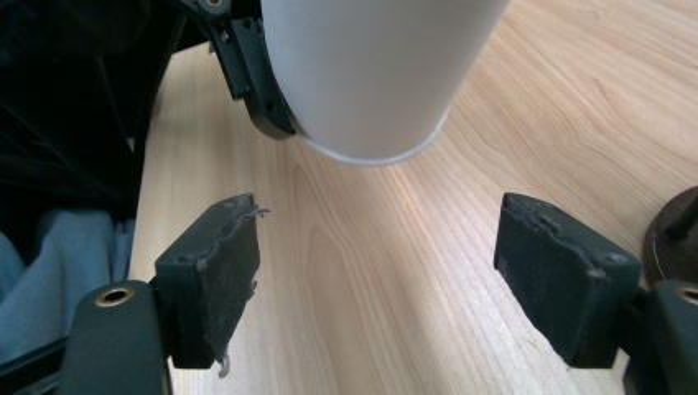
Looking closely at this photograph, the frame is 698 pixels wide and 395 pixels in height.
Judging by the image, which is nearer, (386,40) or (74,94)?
(386,40)

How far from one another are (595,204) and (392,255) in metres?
0.116

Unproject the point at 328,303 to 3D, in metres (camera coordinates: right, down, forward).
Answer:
(-0.011, 0.057, 0.193)

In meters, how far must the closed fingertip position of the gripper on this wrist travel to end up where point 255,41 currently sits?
0.070

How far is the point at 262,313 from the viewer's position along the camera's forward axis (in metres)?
0.197

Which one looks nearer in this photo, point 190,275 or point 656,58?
point 190,275

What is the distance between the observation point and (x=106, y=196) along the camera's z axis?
11.41 inches

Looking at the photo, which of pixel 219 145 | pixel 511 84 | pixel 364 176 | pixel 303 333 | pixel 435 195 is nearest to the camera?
pixel 303 333

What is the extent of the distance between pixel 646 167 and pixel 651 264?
0.228 ft

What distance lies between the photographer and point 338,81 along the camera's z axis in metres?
0.094

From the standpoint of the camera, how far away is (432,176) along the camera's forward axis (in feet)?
0.764

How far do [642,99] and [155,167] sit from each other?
365 mm

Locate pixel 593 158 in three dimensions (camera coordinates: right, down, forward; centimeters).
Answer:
(14.9, -2.3, 21.6)

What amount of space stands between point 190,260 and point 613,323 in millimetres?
79

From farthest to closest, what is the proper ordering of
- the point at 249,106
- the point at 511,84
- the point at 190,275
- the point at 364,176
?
1. the point at 511,84
2. the point at 364,176
3. the point at 249,106
4. the point at 190,275

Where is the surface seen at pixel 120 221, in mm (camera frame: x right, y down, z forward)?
(-195, 21, 304)

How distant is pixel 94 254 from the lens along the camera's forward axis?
224 mm

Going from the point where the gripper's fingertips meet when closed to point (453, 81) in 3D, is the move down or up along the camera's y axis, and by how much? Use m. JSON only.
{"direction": "up", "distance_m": 0.039}

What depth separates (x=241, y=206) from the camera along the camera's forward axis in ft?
0.297

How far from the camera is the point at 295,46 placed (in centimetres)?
9.2

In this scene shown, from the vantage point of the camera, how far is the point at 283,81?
0.360 ft

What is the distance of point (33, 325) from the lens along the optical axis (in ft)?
0.550

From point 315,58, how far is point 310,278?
0.140 meters

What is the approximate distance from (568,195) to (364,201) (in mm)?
119

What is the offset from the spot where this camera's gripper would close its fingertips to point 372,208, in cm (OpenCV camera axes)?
(0.7, 0.0, 11.4)

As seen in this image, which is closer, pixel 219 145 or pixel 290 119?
pixel 290 119

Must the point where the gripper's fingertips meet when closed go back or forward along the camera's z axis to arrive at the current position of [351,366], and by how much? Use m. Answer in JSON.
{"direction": "forward", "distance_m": 0.058}
